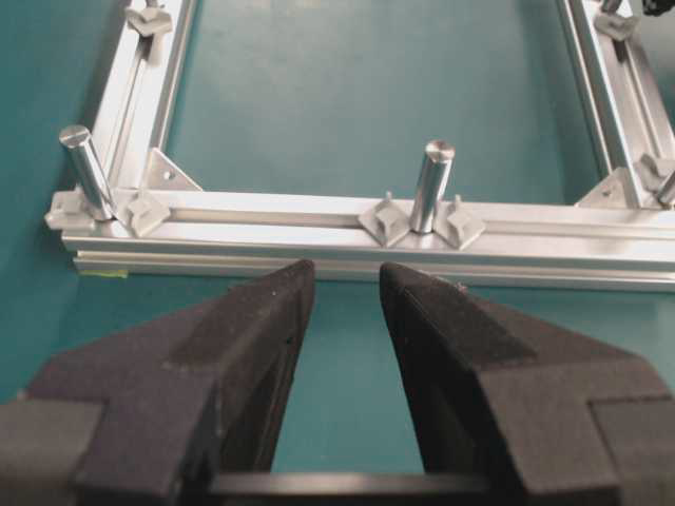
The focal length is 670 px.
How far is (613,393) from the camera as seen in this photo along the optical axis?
7.1cm

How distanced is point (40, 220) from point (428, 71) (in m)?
0.243

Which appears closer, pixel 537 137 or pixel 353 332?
pixel 353 332

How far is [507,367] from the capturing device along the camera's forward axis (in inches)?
2.97

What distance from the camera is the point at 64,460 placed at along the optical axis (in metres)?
0.063

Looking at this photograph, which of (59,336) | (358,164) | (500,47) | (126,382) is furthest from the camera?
(500,47)

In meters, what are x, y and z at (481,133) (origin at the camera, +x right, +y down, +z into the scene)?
(0.091, -0.067, 0.390)

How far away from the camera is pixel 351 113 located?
395 mm

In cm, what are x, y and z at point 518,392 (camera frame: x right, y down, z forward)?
(2.0, 1.5, 7.1)

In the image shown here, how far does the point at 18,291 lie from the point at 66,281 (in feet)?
0.074

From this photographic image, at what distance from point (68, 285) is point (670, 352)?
29.1 centimetres

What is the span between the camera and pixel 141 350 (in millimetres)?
83

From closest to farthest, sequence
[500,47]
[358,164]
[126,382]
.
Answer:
[126,382] → [358,164] → [500,47]

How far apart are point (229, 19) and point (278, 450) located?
28.2 centimetres

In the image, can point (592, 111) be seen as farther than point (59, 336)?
Yes

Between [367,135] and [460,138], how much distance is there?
54mm

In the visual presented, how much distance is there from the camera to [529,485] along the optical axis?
0.061 metres

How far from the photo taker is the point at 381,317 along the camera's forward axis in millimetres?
322

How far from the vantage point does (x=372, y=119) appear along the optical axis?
39.3 centimetres

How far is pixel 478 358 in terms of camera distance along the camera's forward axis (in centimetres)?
8.0

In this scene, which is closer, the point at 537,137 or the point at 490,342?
the point at 490,342

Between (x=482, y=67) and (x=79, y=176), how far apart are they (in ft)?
0.843

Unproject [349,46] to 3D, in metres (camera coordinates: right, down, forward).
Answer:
(0.015, -0.128, 0.426)
